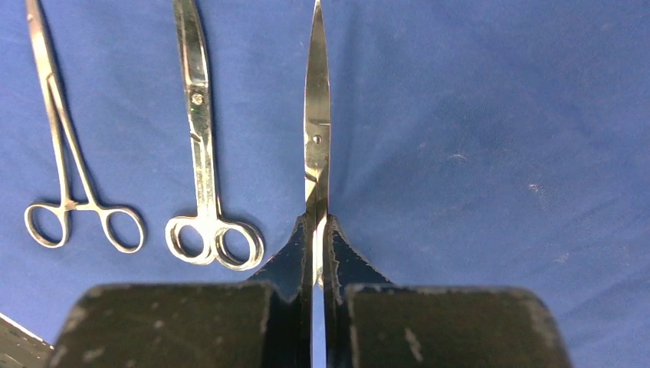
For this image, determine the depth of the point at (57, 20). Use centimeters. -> about 14.9 centimeters
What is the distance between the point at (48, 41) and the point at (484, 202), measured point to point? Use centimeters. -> about 21.5 centimeters
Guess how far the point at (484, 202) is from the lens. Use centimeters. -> about 15.1 centimeters
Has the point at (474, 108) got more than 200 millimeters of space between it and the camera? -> no
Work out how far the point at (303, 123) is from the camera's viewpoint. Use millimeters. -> about 150 millimeters
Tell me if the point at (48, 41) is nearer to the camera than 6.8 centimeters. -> no
